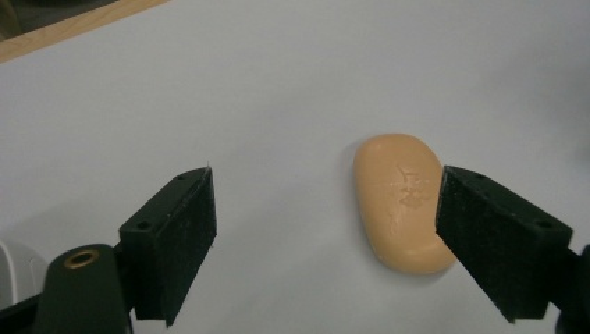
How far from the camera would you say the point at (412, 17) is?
0.298 m.

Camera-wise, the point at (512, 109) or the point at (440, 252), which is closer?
The point at (440, 252).

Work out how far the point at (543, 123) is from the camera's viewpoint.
0.227 m.

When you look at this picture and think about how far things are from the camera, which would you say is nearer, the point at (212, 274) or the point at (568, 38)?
The point at (212, 274).

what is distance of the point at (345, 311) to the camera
0.166 m.

